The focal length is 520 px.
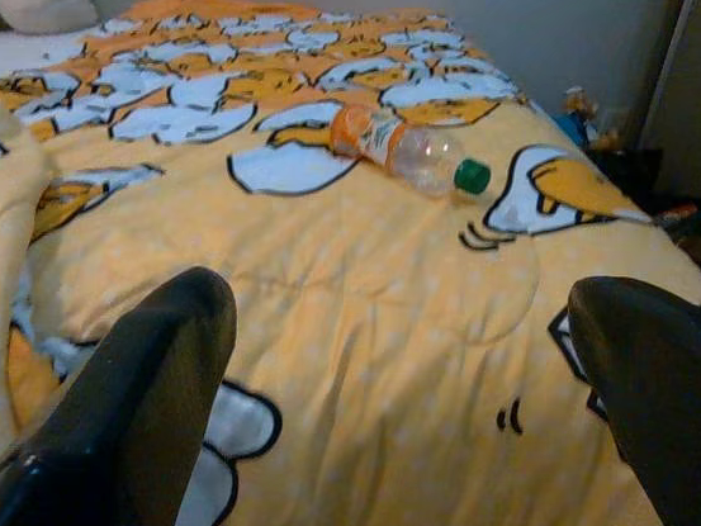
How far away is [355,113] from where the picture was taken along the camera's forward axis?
507 mm

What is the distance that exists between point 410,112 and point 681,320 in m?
0.58

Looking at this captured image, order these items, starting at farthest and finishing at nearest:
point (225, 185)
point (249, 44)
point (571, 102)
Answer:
point (571, 102), point (249, 44), point (225, 185)

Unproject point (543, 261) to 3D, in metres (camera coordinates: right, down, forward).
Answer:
(0.142, -0.001, 0.381)

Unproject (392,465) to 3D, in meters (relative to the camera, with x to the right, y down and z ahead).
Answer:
(0.026, 0.128, 0.331)

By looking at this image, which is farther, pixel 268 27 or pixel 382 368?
pixel 268 27

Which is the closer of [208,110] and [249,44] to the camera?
[208,110]

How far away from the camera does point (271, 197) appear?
1.473 ft

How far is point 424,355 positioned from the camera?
33.7 centimetres

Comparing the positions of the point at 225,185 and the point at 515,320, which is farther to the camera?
the point at 225,185

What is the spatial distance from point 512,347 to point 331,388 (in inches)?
4.75

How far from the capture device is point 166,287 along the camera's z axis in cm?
8.8

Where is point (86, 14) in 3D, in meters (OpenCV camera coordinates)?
(-0.616, -0.580, 1.205)

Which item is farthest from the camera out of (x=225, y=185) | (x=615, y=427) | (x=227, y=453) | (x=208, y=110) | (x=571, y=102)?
(x=571, y=102)

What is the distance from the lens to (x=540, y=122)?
61.4 cm

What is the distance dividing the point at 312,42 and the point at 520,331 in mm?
805

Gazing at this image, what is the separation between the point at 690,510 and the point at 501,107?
2.058 ft

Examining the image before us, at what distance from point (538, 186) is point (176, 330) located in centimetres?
43.5

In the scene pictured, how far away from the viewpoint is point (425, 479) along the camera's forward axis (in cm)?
33.6

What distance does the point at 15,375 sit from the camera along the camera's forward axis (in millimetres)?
307

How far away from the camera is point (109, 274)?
36.5 centimetres

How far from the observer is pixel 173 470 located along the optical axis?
0.07m
